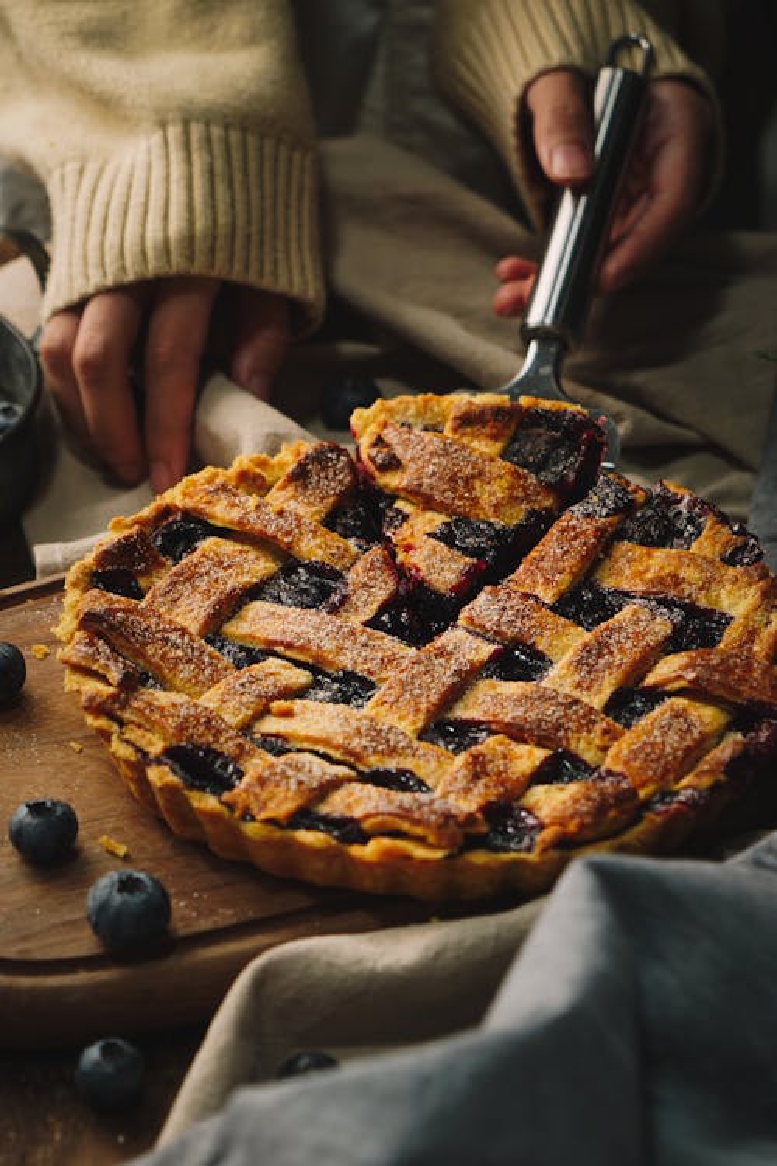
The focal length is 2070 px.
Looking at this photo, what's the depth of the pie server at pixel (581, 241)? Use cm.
86.1 centimetres
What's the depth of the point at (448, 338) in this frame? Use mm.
917 millimetres
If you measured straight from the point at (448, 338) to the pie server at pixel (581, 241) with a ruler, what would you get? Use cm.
8.5 centimetres
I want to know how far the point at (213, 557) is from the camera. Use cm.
73.1 centimetres
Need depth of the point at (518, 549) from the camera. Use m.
0.749 metres
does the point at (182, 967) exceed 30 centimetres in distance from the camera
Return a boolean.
true
